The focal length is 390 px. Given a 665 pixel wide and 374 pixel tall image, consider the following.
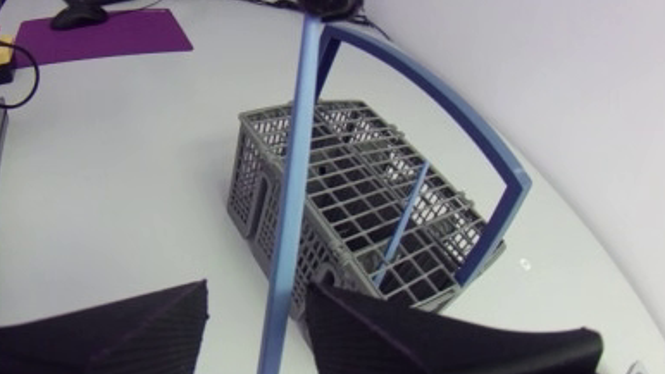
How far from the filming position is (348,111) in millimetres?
394

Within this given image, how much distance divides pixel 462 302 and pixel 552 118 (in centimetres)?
47.8

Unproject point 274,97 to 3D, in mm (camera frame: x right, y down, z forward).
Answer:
(-89, -142, 606)

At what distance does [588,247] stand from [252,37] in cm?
77.5

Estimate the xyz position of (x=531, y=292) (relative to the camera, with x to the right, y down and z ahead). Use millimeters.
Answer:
(269, 135, 460)

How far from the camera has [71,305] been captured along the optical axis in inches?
10.51

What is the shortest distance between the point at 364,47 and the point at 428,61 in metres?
0.703

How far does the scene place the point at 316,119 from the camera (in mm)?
363

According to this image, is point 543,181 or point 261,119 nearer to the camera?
point 261,119

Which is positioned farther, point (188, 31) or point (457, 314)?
point (188, 31)

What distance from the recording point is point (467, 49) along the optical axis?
32.50 inches

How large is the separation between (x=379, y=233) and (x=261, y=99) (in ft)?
1.258

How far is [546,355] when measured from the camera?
0.128ft

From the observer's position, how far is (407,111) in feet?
2.335

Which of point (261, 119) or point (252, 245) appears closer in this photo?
point (261, 119)

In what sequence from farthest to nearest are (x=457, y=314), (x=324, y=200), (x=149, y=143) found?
(x=149, y=143) → (x=457, y=314) → (x=324, y=200)

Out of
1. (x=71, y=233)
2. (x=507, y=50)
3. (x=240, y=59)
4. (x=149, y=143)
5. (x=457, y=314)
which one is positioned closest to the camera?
(x=71, y=233)

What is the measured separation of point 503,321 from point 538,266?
0.464 feet

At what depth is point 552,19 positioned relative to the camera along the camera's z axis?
24.91 inches

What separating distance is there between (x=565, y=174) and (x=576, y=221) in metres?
0.099

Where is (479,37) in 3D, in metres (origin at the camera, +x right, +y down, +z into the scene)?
(0.339, -0.327, 0.788)

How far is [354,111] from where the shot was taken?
1.307 feet

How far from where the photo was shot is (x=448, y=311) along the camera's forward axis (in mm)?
397
